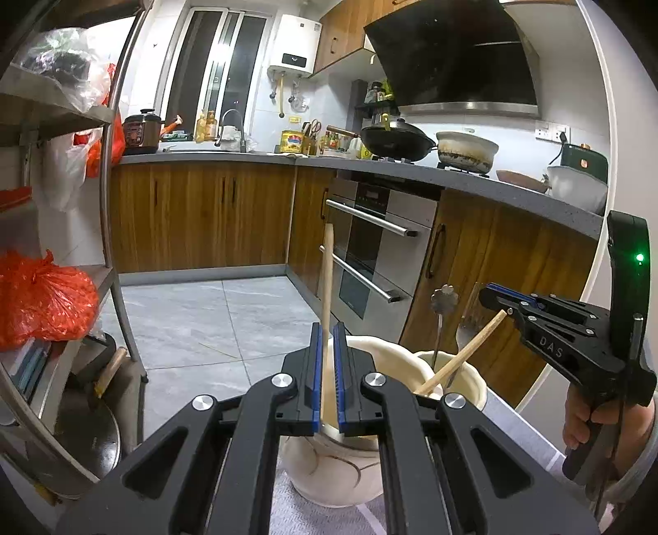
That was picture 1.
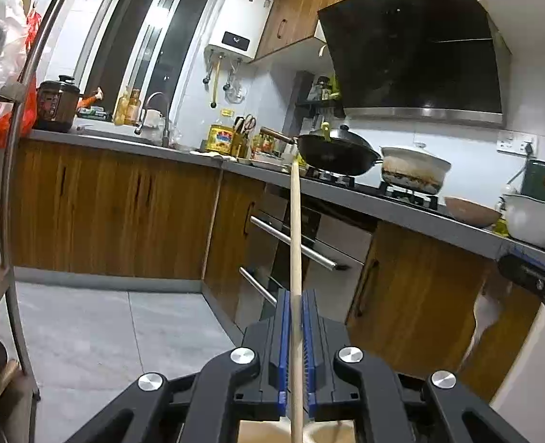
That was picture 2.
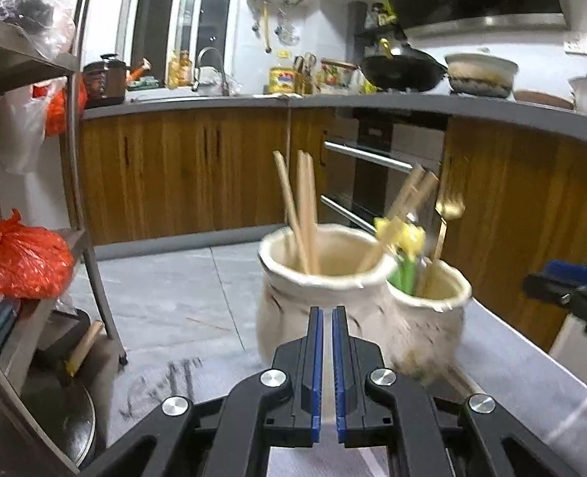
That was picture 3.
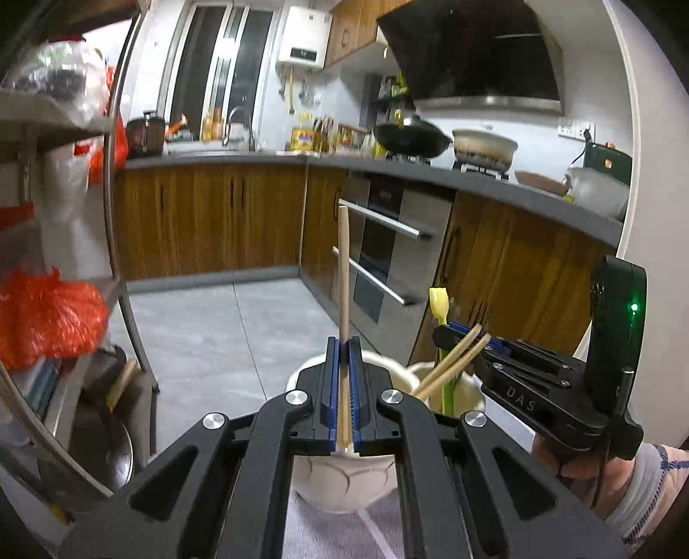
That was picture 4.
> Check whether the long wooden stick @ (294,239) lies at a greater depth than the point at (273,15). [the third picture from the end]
Nope.
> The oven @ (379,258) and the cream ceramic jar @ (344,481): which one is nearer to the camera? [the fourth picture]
The cream ceramic jar is closer to the camera.
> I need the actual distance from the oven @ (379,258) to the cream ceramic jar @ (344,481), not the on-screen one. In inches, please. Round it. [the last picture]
Straight line: 33 inches.
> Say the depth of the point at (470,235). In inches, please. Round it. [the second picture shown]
Approximately 17 inches.
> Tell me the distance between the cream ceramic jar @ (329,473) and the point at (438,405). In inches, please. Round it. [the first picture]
Roughly 3 inches.
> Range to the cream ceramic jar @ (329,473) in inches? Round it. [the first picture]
I'd say 4 inches.
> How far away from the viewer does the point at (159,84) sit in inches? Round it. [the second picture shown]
73 inches.
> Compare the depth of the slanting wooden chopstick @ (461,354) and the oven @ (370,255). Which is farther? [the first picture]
My answer is the oven.
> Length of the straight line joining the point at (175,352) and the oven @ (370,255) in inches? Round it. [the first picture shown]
35 inches
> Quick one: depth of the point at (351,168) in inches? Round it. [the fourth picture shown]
Roughly 39 inches.
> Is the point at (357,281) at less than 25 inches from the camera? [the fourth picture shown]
Nope.
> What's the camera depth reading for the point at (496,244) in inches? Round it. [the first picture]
It's about 18 inches away.
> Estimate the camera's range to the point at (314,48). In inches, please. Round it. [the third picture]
69 inches.
